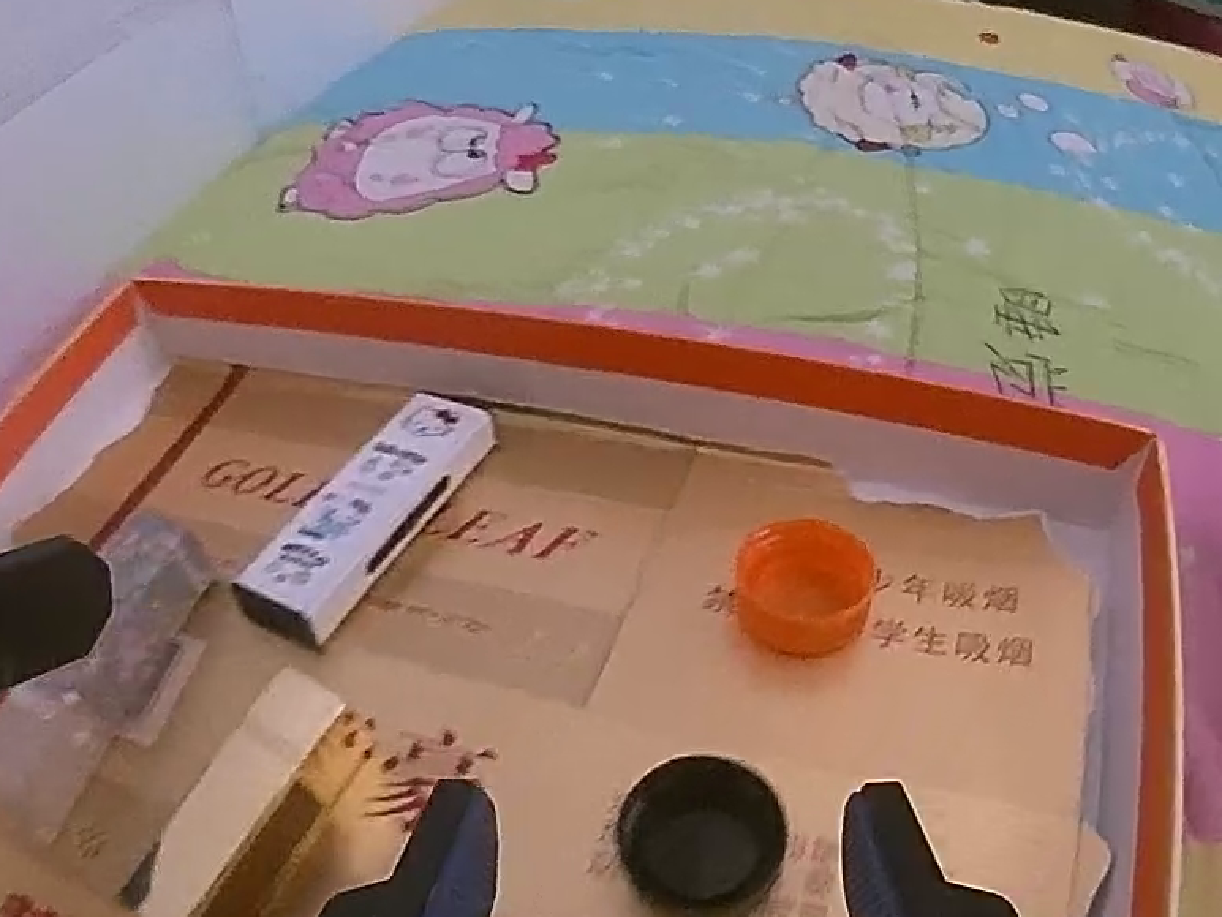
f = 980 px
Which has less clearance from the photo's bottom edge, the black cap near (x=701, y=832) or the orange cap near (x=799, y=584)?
The black cap.

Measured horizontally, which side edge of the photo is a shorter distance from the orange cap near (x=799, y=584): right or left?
Right.

